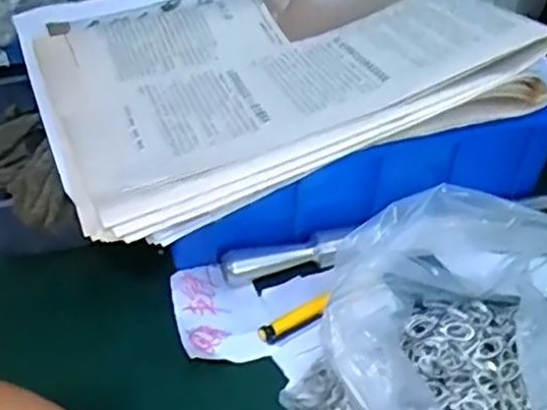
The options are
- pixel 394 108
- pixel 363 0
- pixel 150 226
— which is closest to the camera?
pixel 150 226

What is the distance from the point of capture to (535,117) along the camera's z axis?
0.424 meters

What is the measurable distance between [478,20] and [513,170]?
0.369ft

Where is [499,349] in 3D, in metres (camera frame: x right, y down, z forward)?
(0.122, 0.078, 0.359)

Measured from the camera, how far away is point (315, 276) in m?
0.422

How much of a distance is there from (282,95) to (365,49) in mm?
65

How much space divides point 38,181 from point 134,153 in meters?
0.066

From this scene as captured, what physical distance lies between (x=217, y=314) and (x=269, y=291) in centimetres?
3.7

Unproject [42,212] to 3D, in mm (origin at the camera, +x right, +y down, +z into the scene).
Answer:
(-132, 4, 379)

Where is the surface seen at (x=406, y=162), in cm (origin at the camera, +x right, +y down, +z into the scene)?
(8.3, -2.7, 41.5)

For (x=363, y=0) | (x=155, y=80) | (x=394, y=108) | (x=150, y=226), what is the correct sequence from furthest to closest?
(x=363, y=0), (x=155, y=80), (x=394, y=108), (x=150, y=226)

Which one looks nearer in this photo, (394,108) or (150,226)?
(150,226)

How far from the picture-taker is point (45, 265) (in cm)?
42.8

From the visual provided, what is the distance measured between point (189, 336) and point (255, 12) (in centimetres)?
22.4

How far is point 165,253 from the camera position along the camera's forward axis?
1.441 ft

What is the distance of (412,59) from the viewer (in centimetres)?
38.8

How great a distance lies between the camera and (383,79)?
0.381m

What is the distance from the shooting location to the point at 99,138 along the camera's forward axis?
0.378 metres

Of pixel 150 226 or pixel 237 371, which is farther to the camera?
pixel 237 371

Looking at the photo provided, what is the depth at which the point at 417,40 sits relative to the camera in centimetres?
40.4

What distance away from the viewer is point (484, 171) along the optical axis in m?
0.445

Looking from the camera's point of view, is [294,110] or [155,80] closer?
[294,110]

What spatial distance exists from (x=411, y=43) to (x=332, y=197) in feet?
0.352
